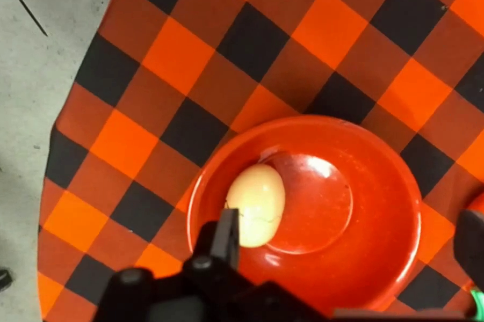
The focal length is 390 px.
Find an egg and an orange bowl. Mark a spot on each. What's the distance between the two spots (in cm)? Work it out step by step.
Egg: at (259, 199), depth ≈ 28.7 cm
Orange bowl: at (377, 199), depth ≈ 30.5 cm
Gap across the image ≈ 9.1 cm
Depth gap = 30.5 − 28.7 = 1.8 cm
Distance = √(gap across the image² + depth gap²) = √(9.1² + 1.8²) = 9.3 cm
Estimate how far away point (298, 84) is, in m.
0.300
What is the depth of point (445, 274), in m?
0.344
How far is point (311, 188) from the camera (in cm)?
32.3
